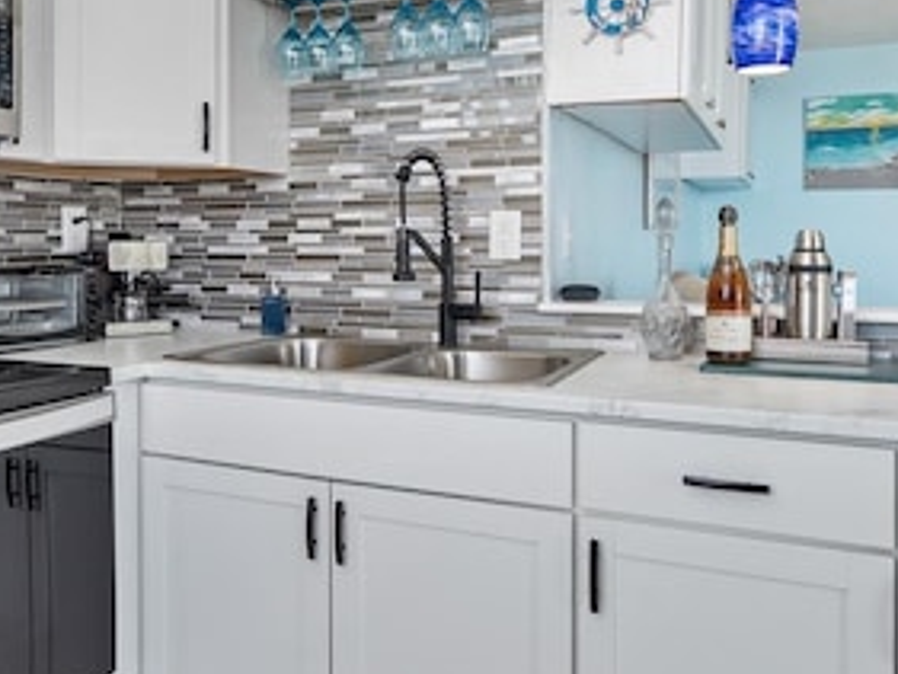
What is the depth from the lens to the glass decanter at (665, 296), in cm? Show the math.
Opposite edges: (666, 194), (666, 360)
Actual span parallel to the image plane ≈ 36.3 cm
Apparent span = 360 - 194 = 166 px
Focal length ≈ 890 px
Distance = focal length × actual span / apparent span = 890 × 36.3 / 166 = 194.6 cm
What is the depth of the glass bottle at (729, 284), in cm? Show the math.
Opposite edges: (729, 204), (728, 363)
Actual span parallel to the image plane ≈ 32.2 cm
Apparent span = √((729 - 728)² + (363 - 204)²) = 159 px
Distance = focal length × actual span / apparent span = 890 × 32.2 / 159 = 180.2 cm
